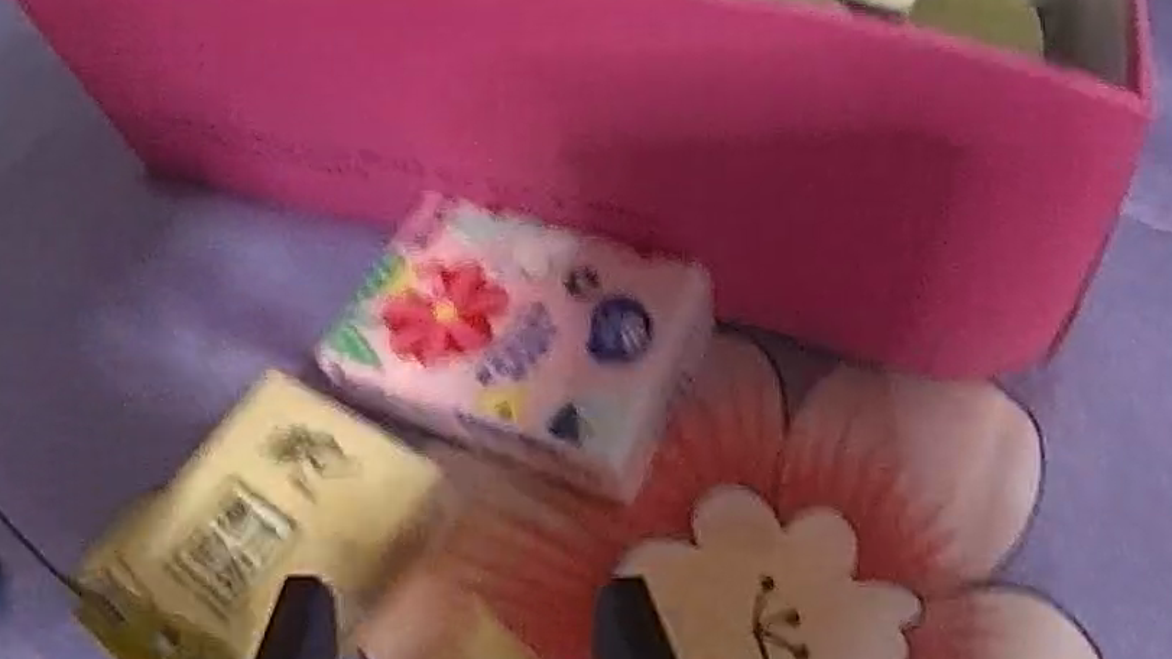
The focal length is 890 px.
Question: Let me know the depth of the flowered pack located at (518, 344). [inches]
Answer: 7.3 inches.

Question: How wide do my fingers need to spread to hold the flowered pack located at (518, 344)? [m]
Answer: 0.053 metres.

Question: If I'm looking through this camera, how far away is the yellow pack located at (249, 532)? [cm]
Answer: 17.7 centimetres.

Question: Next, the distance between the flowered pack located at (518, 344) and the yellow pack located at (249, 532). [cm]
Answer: 6.8 centimetres.

